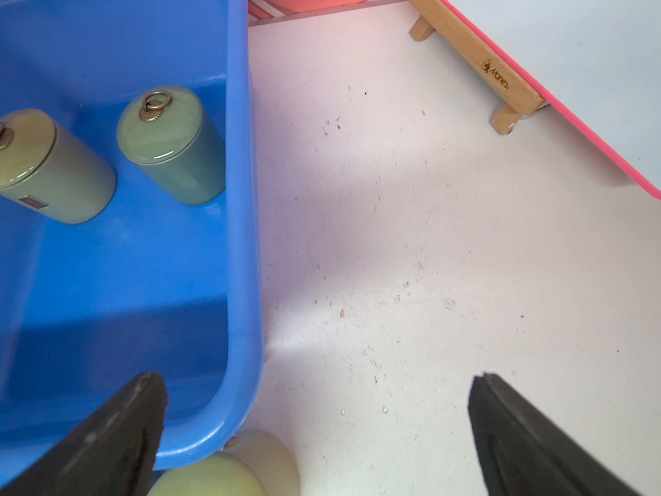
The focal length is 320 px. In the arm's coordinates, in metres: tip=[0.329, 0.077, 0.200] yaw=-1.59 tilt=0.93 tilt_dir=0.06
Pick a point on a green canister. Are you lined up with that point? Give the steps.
Green canister: at (169, 138)
Going straight down, the gripper lands at: (347, 385)
Error right in the picture ~ -0.146 m
Error up in the picture ~ 0.176 m
Picture right, in the arm's axes = (cos(yaw), sin(yaw)) = (cos(-1.59), sin(-1.59)) = (-0.019, -1.000)
Picture up, in the arm's axes = (-sin(yaw), cos(yaw)) = (1.000, -0.019)
Move = error right * picture right + error up * picture up = -0.146 * (-0.019, -1.000) + 0.176 * (1.000, -0.019) = (0.179, 0.143) m
Target = tip + move = (0.329, 0.077) + (0.179, 0.143) = (0.508, 0.220) m
Distance to move = sqrt(0.179**2 + 0.143**2) = 0.229 m
Lined up (within 0.02 m)? 0.229 >= 0.02, so no
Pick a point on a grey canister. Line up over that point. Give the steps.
Grey canister: at (30, 161)
Going straight down, the gripper lands at: (347, 385)
Error right in the picture ~ -0.272 m
Error up in the picture ~ 0.162 m
Picture right, in the arm's axes = (cos(yaw), sin(yaw)) = (cos(-1.59), sin(-1.59)) = (-0.019, -1.000)
Picture up, in the arm's axes = (-sin(yaw), cos(yaw)) = (1.000, -0.019)
Move = error right * picture right + error up * picture up = -0.272 * (-0.019, -1.000) + 0.162 * (1.000, -0.019) = (0.167, 0.269) m
Target = tip + move = (0.329, 0.077) + (0.167, 0.269) = (0.496, 0.346) m
Distance to move = sqrt(0.167**2 + 0.269**2) = 0.317 m
Lined up already (within 0.02 m)? 0.317 >= 0.02, so no
